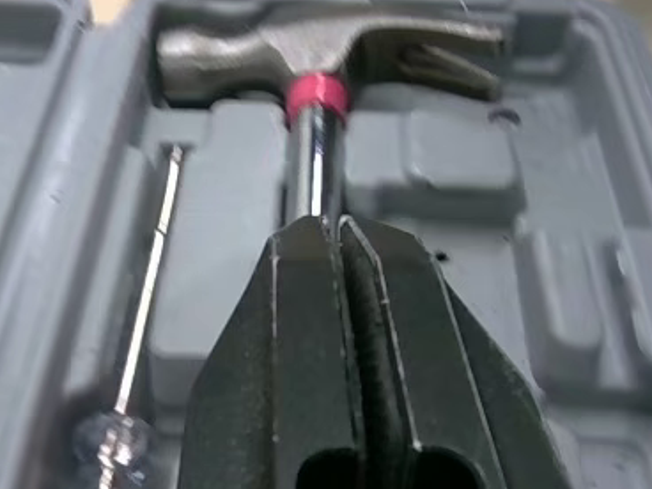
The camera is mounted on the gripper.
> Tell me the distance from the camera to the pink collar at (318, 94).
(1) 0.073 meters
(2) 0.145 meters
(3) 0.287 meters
(2) 0.145 meters
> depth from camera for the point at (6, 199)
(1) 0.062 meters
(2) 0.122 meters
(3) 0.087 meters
(2) 0.122 meters
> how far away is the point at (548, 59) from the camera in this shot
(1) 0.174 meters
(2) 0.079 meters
(1) 0.174 meters
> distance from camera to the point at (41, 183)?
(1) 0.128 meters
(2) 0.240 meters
(1) 0.128 meters
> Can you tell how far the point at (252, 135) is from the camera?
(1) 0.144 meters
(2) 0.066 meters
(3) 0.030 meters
(1) 0.144 meters
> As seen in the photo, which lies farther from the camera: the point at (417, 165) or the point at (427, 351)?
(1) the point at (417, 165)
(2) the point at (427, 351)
(1) the point at (417, 165)
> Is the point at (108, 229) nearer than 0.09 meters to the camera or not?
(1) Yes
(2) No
(2) No
